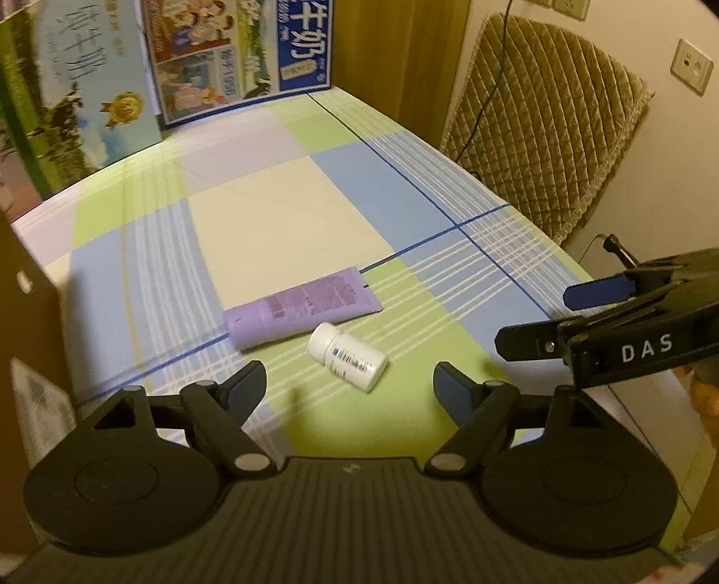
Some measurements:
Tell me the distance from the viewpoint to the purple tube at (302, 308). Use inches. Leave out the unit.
8.8
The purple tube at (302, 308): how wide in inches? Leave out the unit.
1.3
